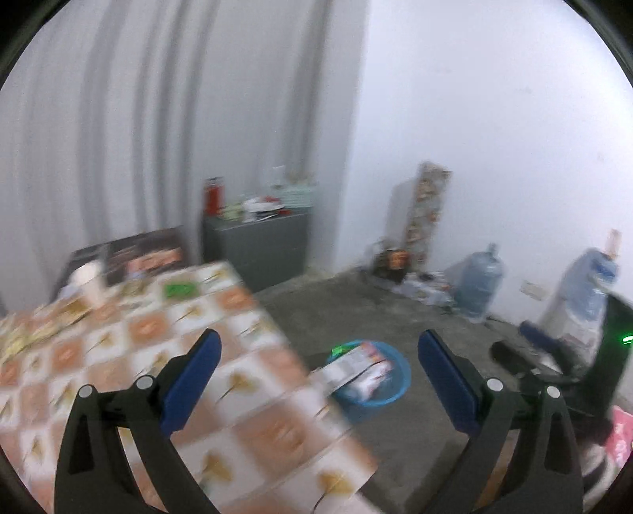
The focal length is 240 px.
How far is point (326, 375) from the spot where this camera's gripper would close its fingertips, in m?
0.559

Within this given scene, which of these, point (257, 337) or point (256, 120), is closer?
point (257, 337)

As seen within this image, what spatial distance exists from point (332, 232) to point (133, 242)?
1108 millimetres

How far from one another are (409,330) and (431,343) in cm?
124.9

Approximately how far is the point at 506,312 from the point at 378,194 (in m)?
1.259

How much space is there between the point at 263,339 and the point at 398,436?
669 millimetres

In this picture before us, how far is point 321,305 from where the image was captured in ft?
4.373

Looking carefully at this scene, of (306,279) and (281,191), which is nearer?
(281,191)

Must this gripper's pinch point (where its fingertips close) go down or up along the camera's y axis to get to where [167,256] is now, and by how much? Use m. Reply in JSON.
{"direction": "up", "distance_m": 0.072}

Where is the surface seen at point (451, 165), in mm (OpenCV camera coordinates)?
(895, -674, 1335)

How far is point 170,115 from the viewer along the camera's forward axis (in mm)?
776

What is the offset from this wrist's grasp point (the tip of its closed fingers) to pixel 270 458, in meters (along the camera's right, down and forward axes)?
(-0.056, 0.198, 0.097)

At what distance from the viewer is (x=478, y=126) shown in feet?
3.655

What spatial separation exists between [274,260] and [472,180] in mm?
1352

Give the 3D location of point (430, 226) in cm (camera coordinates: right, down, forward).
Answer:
(73.0, -26.2, 143.2)

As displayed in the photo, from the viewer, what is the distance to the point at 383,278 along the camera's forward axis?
1496mm

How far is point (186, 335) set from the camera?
0.387 meters

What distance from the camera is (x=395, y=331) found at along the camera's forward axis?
3.956ft

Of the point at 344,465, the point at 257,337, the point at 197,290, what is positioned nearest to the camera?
the point at 344,465

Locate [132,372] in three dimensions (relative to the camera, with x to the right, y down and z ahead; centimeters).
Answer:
(-29.7, 17.0, 28.4)

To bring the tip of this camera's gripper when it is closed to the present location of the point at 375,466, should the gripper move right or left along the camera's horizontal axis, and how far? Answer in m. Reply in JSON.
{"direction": "right", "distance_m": 0.077}

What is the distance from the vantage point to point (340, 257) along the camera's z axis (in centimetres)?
160.7

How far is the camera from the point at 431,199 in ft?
4.465

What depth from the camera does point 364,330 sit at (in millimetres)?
1188

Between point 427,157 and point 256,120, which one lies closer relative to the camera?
point 256,120

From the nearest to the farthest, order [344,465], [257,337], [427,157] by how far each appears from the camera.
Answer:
1. [344,465]
2. [257,337]
3. [427,157]

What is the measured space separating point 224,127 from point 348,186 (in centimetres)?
78.1
